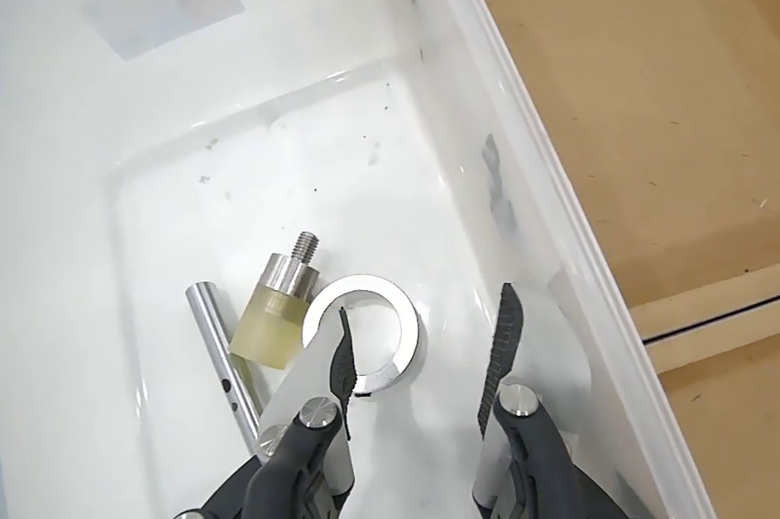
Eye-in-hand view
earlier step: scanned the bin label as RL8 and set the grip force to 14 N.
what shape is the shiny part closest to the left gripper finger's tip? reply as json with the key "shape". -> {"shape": "ring"}
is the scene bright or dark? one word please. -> bright
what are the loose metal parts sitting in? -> they're sitting in a white plastic bin.
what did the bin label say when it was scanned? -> the bin label was scanned as RL8.
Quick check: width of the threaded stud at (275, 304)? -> Approximately 2.3 centimeters.
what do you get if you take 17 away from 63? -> 63 minus 17 is 46.
